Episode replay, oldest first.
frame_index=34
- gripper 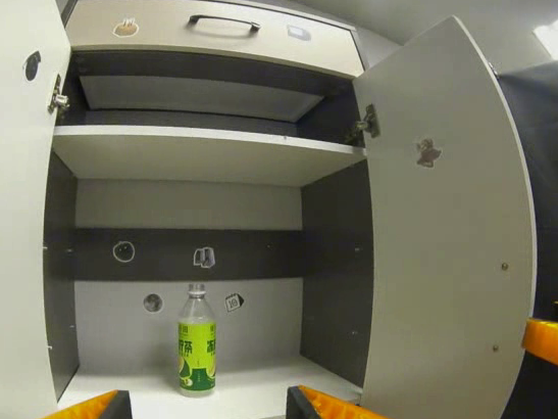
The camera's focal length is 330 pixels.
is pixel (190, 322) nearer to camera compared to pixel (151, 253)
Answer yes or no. Yes.
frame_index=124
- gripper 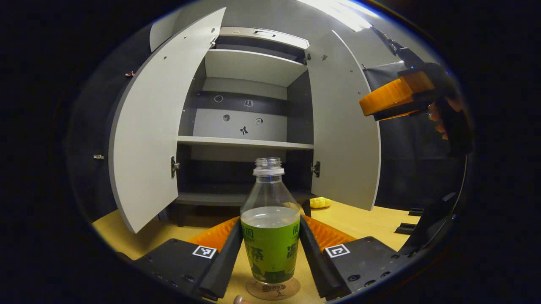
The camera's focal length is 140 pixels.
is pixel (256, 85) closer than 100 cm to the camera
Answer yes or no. Yes.
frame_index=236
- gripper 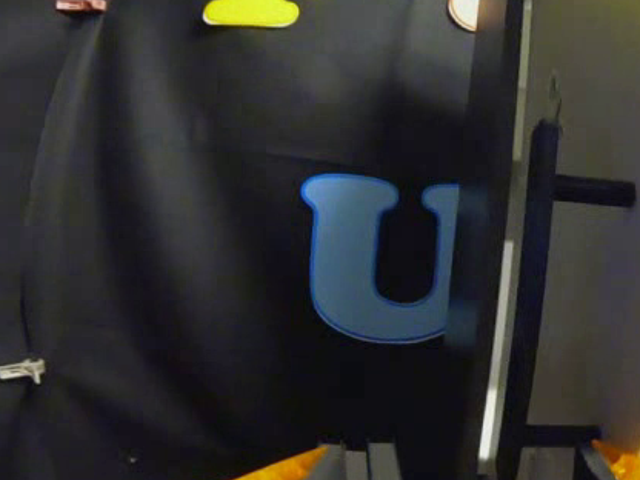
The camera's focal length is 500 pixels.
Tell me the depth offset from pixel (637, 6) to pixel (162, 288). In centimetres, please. 69.2 cm.
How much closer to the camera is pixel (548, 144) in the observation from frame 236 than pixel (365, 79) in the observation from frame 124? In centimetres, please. 10.9 cm.
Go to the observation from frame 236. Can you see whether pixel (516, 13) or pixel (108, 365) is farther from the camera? Pixel (108, 365).
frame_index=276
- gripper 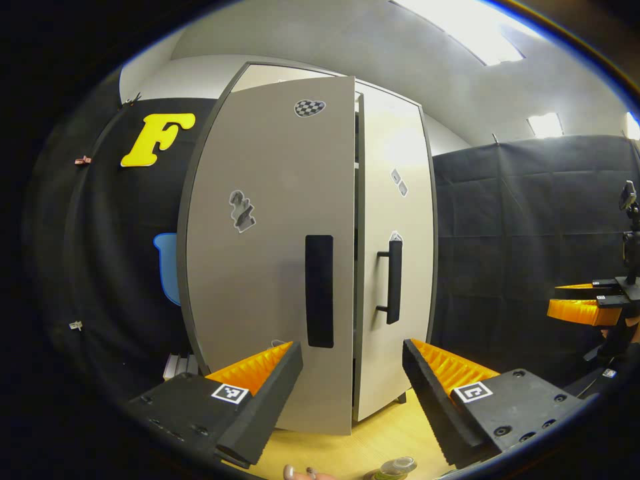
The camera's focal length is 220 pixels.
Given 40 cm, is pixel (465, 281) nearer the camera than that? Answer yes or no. No.
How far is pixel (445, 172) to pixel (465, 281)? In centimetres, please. 79.6 cm.
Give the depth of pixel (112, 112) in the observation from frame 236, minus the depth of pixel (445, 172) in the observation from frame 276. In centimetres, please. -33.4 cm.
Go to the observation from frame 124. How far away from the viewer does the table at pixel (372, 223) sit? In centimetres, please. 36.6 cm.
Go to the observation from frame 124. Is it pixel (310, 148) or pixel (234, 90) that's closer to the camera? Pixel (310, 148).
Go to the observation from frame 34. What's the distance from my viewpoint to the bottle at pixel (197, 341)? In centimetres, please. 45.4 cm.
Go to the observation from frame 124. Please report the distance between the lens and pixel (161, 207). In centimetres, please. 20.8 cm.
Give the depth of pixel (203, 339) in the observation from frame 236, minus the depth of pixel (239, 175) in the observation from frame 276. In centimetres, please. 57.2 cm.
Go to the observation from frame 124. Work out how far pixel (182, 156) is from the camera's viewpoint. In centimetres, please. 42.7 cm.
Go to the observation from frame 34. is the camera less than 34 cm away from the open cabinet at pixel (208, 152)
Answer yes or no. No.
